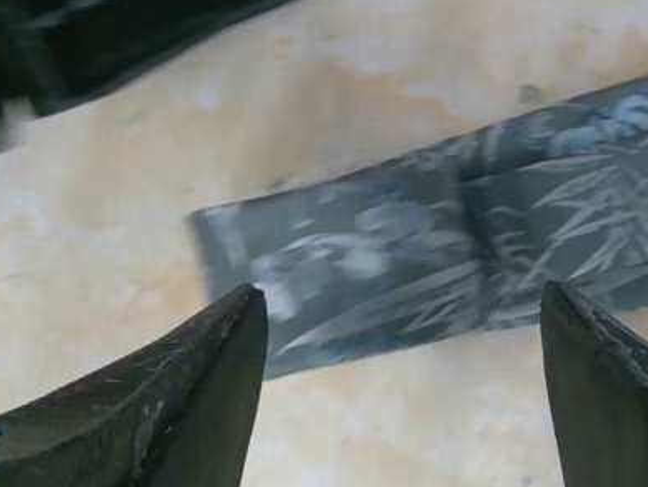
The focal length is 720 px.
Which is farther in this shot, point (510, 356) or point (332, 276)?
point (510, 356)

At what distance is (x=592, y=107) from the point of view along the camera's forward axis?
183 millimetres

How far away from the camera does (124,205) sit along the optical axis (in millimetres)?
265

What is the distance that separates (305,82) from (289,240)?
7.3 centimetres

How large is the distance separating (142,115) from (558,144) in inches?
5.73

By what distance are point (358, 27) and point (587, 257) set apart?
0.10 meters

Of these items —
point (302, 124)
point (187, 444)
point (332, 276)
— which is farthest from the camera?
point (302, 124)

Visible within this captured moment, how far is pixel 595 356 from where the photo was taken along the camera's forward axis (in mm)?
102

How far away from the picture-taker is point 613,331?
111 mm

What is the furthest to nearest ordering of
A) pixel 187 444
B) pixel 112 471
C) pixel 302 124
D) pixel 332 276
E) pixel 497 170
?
pixel 302 124
pixel 497 170
pixel 332 276
pixel 187 444
pixel 112 471

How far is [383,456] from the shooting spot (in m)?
0.23

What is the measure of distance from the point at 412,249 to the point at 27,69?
0.10 metres

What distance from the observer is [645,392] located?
8.6cm

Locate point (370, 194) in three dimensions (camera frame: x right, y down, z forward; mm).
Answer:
(11, -12, 168)

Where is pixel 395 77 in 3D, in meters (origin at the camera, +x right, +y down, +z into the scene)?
(0.022, -0.050, 0.216)

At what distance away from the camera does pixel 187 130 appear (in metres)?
0.25

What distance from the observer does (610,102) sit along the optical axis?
0.18 m

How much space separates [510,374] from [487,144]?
0.219 ft

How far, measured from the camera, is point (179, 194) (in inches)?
9.99

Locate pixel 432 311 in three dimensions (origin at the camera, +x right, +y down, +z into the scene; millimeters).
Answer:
(26, 16, 173)

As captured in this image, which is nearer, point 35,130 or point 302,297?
point 302,297

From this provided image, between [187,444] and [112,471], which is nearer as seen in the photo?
[112,471]

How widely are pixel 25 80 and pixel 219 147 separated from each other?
7.4cm
